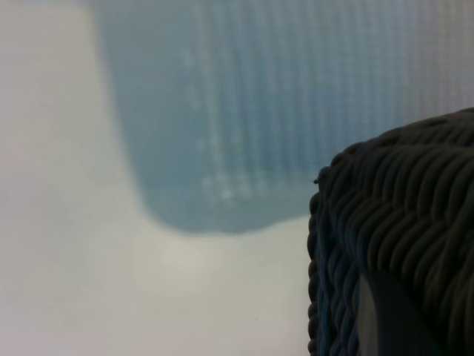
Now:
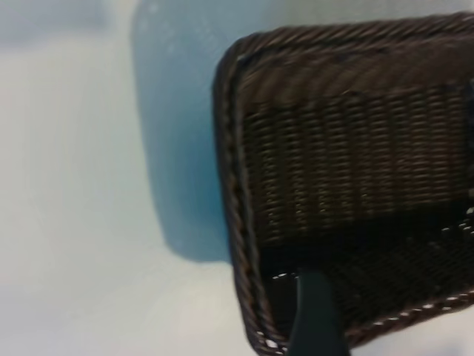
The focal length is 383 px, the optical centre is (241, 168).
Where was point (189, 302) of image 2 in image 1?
[215, 264]
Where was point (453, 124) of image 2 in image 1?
out of view
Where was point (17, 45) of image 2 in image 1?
out of view
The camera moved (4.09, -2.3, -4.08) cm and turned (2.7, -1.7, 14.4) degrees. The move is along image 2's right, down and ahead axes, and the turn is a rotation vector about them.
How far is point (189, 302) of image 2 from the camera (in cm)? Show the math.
Match in image 1: (215, 264)
Lens distortion: small
Corrected for the turn = (215, 264) rotated by (-2.7, 1.7, -14.4) degrees = (253, 285)
Parallax in x = 253 - 189 = 64 px
Pixels from centre = 253 - 241 = 12 px
Depth = (focal length * move right - pixels from centre * move ahead) / parallax = (383 * 4.09 - 12 * (-4.08)) / 64 = (1566.47 - (-48.96)) / 64 = 1615.43 / 64 = 25.2 cm
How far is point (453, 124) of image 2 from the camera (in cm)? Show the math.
Match in image 1: out of view, so can't triangulate
Estimated depth ~ 30.4 cm
